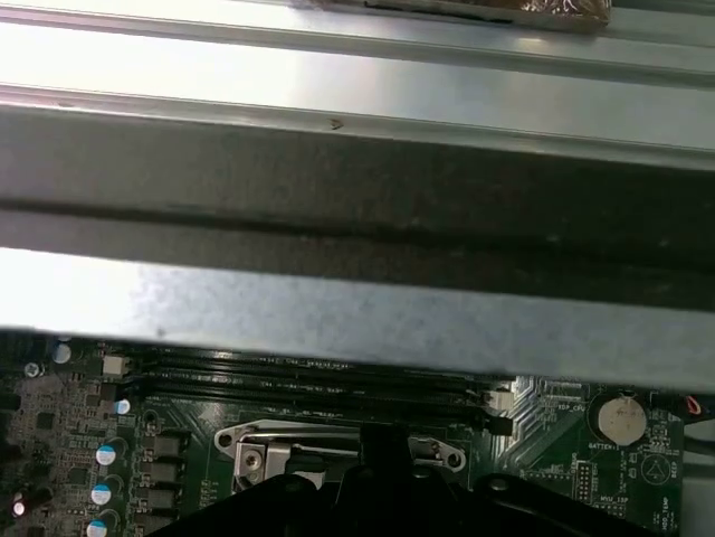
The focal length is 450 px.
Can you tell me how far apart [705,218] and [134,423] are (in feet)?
0.653

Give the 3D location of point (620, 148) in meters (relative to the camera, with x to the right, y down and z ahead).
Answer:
(0.132, -0.062, 0.218)

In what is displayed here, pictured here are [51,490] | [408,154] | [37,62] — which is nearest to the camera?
[408,154]

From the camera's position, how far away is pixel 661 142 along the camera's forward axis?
0.216 m

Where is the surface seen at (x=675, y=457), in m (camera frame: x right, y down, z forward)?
(0.134, 0.077, 0.183)

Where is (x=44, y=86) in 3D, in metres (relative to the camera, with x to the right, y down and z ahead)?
(-0.152, -0.091, 0.214)

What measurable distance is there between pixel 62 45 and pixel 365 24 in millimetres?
151

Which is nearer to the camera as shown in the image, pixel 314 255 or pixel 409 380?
pixel 314 255

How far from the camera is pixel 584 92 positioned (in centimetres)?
21.9

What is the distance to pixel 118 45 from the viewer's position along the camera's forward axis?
218 millimetres

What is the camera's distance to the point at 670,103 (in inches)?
8.63

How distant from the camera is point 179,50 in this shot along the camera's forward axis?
21.9cm

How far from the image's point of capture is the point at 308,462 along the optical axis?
0.176 metres

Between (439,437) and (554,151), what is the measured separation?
0.147 metres

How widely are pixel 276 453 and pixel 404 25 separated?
20.8 cm

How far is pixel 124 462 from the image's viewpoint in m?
0.180

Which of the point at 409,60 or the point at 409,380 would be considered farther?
the point at 409,60

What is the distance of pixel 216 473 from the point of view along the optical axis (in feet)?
0.589

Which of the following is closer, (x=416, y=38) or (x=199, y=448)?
(x=199, y=448)

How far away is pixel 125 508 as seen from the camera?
0.178 meters

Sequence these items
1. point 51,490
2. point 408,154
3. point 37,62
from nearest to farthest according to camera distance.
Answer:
point 408,154
point 51,490
point 37,62

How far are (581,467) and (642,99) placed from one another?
178 mm

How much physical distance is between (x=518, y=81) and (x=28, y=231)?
0.232 m
